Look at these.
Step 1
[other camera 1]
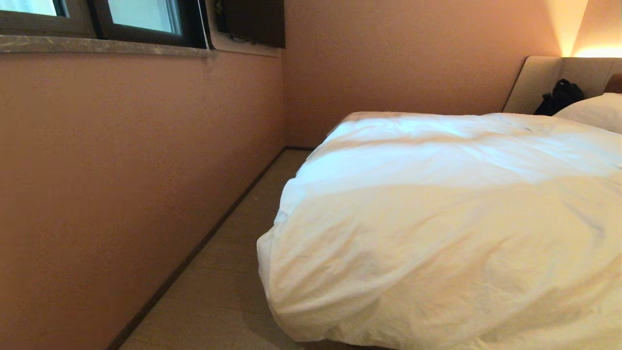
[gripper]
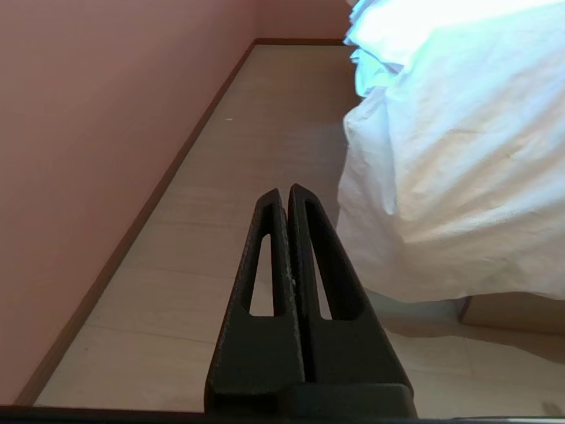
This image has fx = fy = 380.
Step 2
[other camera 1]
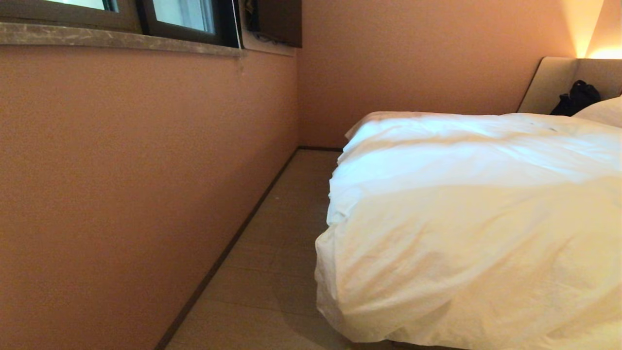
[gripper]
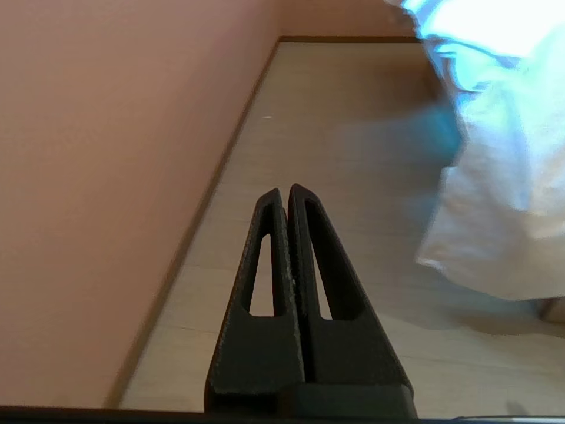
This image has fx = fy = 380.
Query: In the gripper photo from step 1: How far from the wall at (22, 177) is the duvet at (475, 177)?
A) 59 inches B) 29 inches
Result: B
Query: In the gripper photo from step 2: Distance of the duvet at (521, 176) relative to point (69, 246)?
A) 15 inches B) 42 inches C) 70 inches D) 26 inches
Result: D
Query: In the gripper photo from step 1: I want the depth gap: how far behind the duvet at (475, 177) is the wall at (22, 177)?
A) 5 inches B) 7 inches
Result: A
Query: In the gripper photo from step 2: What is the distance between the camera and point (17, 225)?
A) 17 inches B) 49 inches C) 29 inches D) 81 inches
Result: A
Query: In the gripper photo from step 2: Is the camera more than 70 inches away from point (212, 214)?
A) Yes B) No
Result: B
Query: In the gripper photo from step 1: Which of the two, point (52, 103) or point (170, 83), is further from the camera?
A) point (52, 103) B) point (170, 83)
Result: B
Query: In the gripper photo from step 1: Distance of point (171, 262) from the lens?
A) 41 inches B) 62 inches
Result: A
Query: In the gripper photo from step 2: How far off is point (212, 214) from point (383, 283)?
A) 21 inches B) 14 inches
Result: A
